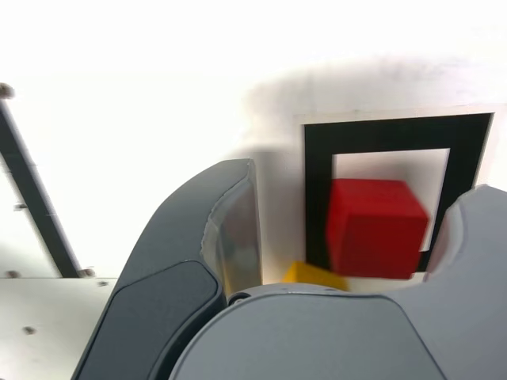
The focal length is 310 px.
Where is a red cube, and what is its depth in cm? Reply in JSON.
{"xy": [377, 221], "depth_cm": 14.8}
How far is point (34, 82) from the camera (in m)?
0.17
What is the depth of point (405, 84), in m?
0.15
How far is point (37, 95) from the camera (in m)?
0.17
